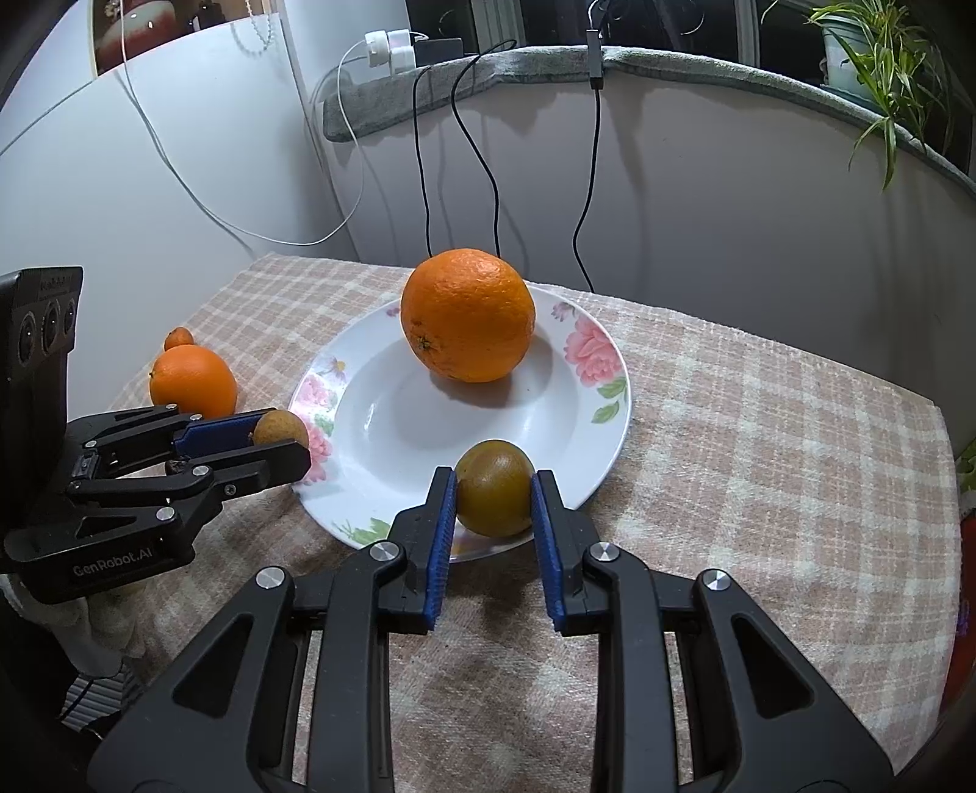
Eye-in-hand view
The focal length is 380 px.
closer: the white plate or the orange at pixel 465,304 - the orange
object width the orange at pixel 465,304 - 0.07 metres
